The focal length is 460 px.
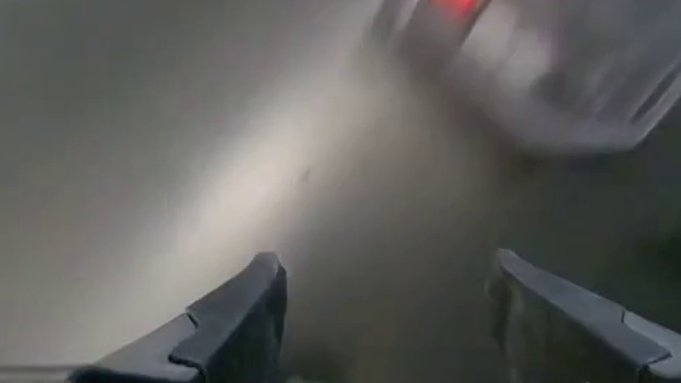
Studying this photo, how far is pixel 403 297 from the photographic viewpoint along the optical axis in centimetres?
32.7

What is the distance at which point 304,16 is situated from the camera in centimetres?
34.9

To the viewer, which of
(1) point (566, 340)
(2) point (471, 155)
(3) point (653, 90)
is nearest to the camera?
(1) point (566, 340)

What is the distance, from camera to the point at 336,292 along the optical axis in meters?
0.32

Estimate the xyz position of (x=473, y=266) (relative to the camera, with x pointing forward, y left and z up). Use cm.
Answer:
(33.5, -9.6, -5.4)

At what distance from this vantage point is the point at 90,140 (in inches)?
12.70

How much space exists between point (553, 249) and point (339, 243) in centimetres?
16.0

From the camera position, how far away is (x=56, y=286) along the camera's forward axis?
1.010ft

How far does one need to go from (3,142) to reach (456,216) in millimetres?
322

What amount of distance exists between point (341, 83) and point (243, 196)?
0.11 meters

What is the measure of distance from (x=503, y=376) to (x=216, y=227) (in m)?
0.23

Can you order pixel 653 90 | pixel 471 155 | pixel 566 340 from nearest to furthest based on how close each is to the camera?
1. pixel 566 340
2. pixel 653 90
3. pixel 471 155

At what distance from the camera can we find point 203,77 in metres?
0.34

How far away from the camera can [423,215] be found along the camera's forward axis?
0.34 m

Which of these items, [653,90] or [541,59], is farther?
[541,59]

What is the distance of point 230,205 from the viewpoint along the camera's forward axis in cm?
32.5

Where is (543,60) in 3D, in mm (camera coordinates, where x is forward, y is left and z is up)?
(357, -157, 101)

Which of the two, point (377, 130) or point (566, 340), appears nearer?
point (566, 340)

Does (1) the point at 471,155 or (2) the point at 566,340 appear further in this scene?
(1) the point at 471,155

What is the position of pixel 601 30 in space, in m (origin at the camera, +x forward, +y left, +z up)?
(0.364, -0.208, 0.128)

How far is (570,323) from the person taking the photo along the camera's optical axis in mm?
71

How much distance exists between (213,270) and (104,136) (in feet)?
0.40

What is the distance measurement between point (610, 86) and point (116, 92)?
36.9 centimetres
